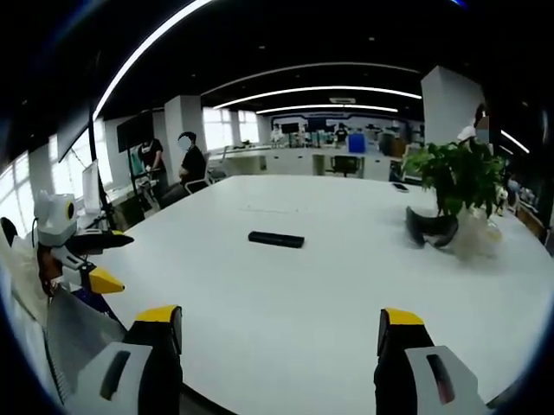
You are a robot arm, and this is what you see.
<question>Could you check which is nearer to the camera, the surface at column 222, row 231 or the surface at column 389, row 133?
Options: the surface at column 389, row 133 | the surface at column 222, row 231</question>
<answer>the surface at column 222, row 231</answer>
<question>Distance of the surface at column 156, row 258 from the lens?
Options: 0.21 metres | 0.44 metres</question>
<answer>0.44 metres</answer>
<question>Along the viewing direction, how far away is the surface at column 138, row 162?
Options: 6.44 metres | 1.51 metres | 3.12 metres | 13.29 metres</question>
<answer>1.51 metres</answer>
<question>what depth is the surface at column 399, row 114 at
Options: 1.29 metres | 2.19 metres | 6.28 metres | 3.71 metres</question>
<answer>3.71 metres</answer>
<question>Now determine: the surface at column 350, row 143 or the surface at column 301, row 317, which is farther from the camera?
Options: the surface at column 301, row 317 | the surface at column 350, row 143</question>
<answer>the surface at column 350, row 143</answer>
<question>how far is the surface at column 399, row 114 from the surface at column 156, row 258 in real life
Options: 9.34 metres | 5.96 metres</question>
<answer>5.96 metres</answer>
<question>distance the surface at column 389, row 133 and the surface at column 138, row 162
Options: 3.62 metres | 0.77 metres | 0.36 metres | 1.67 metres</question>
<answer>3.62 metres</answer>
